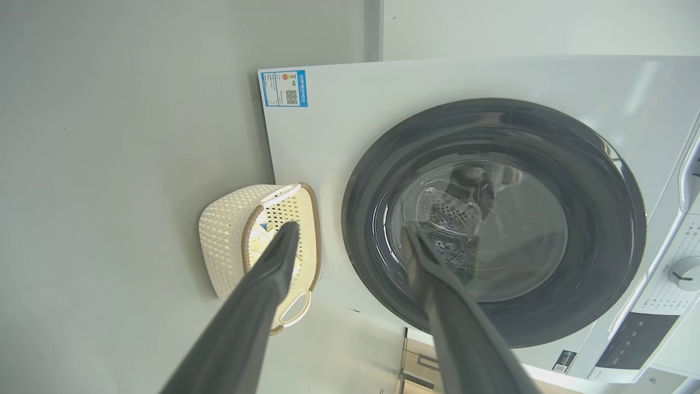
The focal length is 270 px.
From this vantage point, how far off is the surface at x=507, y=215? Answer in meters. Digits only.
0.477
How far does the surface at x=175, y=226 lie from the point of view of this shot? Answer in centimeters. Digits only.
49.1
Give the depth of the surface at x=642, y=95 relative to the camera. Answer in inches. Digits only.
13.2
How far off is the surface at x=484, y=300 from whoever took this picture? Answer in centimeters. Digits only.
51.8
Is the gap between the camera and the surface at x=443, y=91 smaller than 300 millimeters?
no
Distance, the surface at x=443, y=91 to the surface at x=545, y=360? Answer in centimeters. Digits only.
55.8
